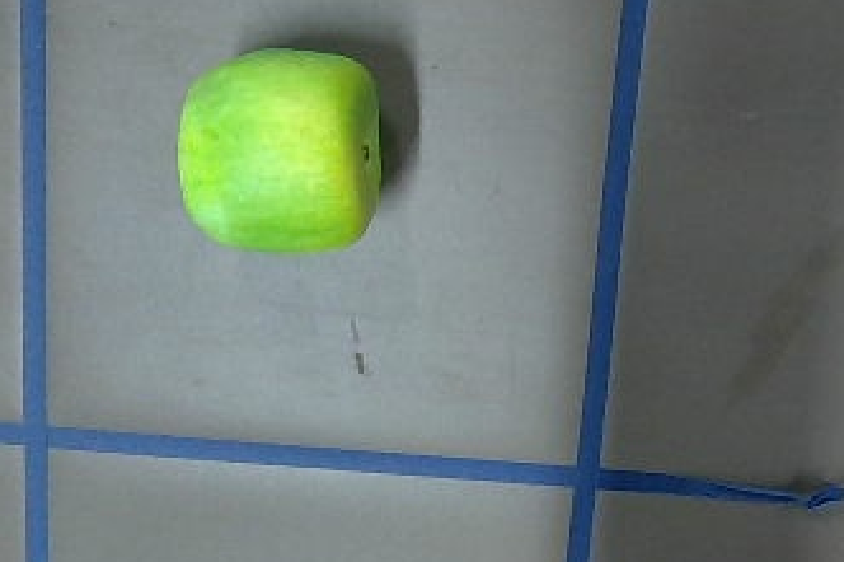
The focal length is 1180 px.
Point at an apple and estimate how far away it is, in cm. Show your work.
Location: (280, 125)
Edges: (279, 49), (279, 250)
Span in the image = 250 − 49 = 201 px
True span ≈ 7.3 cm
Depth = focal length × true span ÷ span in the image = 1180 × 7.3 ÷ 201 = 42.9 cm
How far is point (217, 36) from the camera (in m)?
0.477
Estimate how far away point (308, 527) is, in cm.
52.3
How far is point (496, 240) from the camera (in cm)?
49.4
